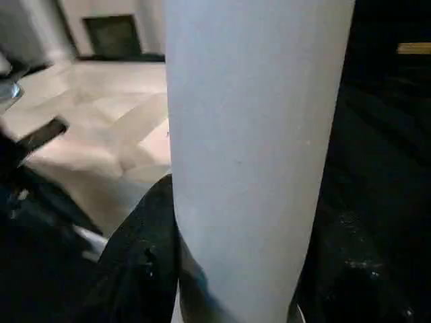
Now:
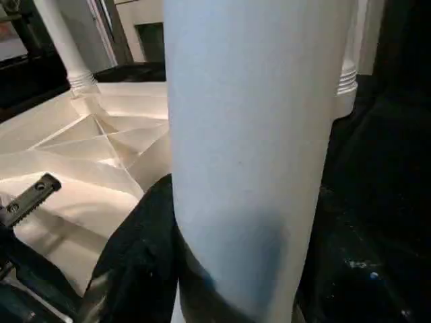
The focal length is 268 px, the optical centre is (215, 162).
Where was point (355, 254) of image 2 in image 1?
on the gripper
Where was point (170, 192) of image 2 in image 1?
on the gripper
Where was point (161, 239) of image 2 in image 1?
on the gripper
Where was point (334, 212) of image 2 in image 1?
on the gripper
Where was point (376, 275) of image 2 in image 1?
on the gripper
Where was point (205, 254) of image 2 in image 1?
moved
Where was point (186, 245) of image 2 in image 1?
on the gripper
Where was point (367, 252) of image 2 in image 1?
on the gripper
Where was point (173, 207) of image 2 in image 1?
on the gripper
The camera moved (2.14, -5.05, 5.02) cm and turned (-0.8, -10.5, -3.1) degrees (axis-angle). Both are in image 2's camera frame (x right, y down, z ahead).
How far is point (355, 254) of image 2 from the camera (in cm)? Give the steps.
In image 1: it moves with the camera, so can't triangulate
Depth ≈ 6.4 cm
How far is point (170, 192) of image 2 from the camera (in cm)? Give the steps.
In image 1: it moves with the camera, so can't triangulate
Depth ≈ 8.8 cm
